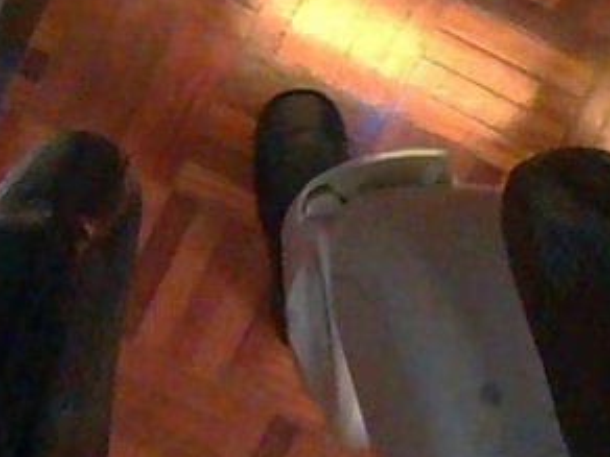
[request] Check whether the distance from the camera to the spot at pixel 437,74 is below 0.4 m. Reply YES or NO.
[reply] NO
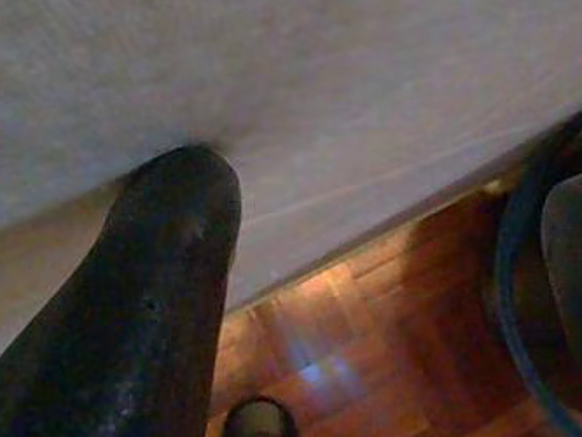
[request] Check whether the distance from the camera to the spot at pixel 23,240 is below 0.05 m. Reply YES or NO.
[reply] NO
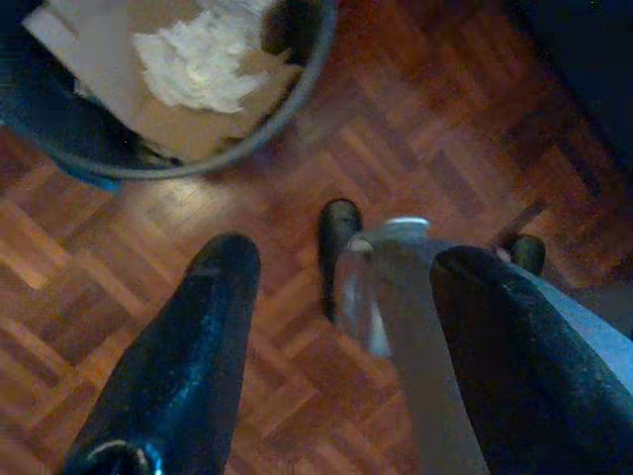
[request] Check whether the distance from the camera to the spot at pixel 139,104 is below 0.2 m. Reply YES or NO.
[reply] NO
